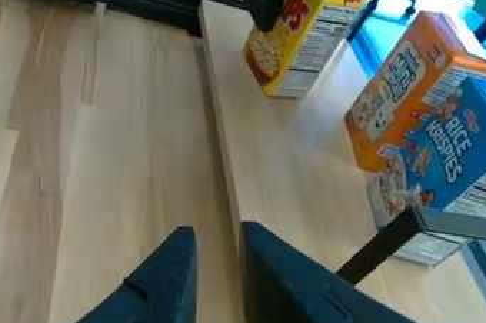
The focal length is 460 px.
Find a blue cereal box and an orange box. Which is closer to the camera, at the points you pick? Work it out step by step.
Blue cereal box: at (479, 157), depth: about 28.6 cm
Orange box: at (438, 55), depth: about 34.1 cm
Comparison: 28.6 < 34.1
Closer to the camera: blue cereal box
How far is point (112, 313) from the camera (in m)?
0.06
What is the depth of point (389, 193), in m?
0.36
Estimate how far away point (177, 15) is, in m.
0.55
